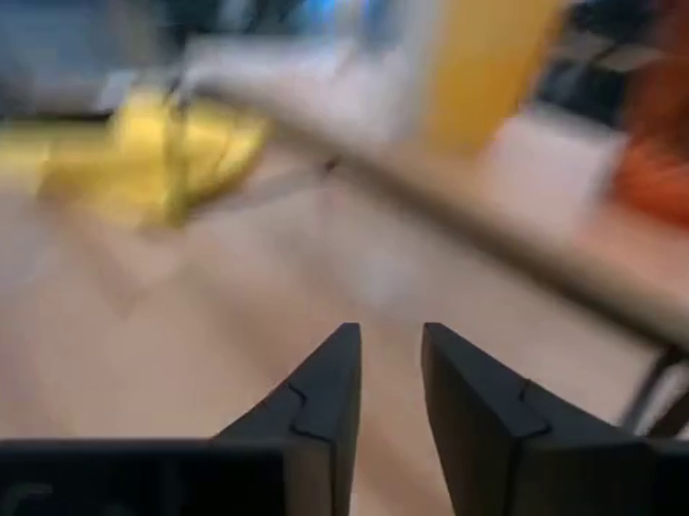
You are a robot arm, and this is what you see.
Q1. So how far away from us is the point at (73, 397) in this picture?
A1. approx. 271 millimetres

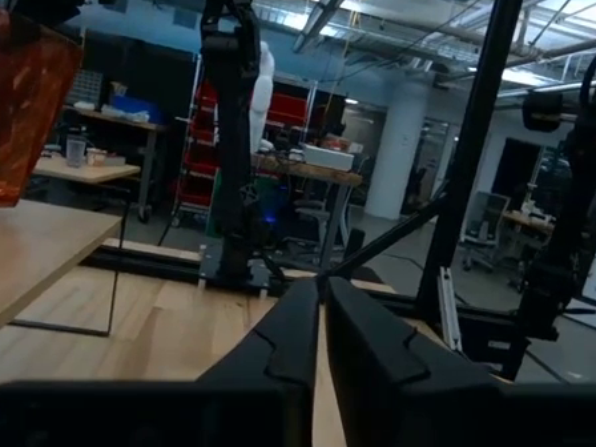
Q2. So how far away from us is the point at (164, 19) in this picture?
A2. approx. 4350 millimetres

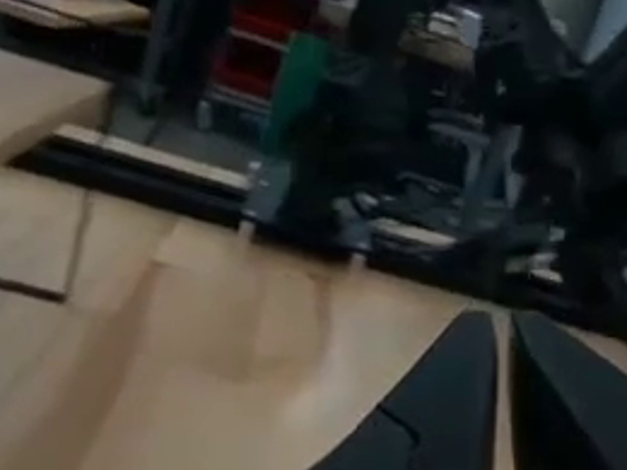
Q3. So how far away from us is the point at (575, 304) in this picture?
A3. approx. 786 millimetres

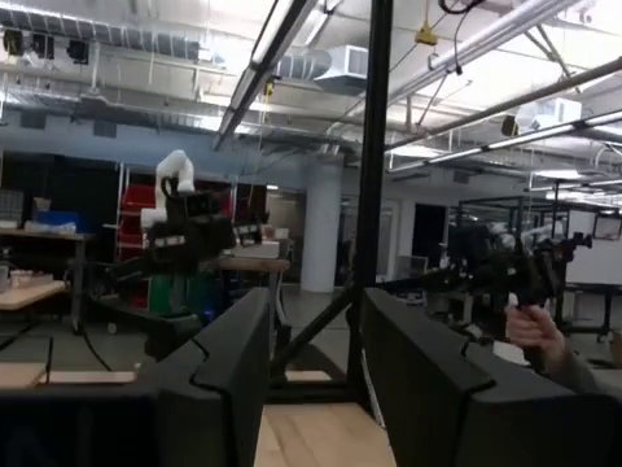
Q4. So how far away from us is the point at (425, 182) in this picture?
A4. approx. 5384 millimetres

